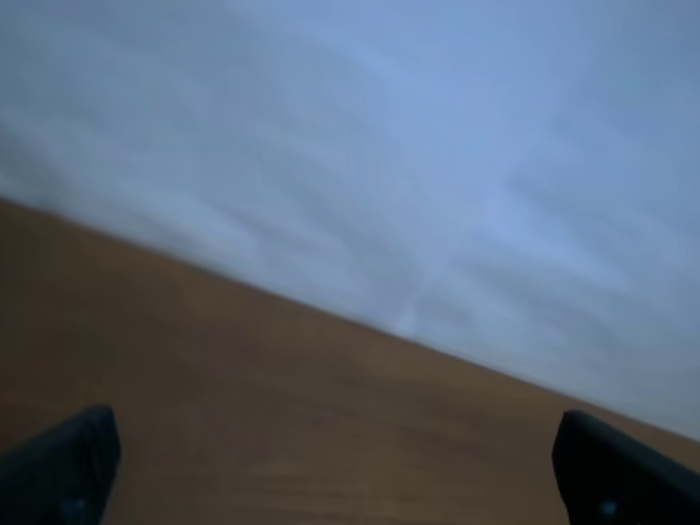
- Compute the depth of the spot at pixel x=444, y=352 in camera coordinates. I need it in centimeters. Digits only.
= 77.7
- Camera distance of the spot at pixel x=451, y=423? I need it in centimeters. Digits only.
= 66.7
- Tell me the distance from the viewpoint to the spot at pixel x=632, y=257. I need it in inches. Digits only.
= 25.7
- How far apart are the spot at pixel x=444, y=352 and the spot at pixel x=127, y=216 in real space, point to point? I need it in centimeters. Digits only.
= 52.3
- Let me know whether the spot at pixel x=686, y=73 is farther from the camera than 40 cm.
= yes
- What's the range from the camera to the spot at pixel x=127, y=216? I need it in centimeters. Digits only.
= 63.7
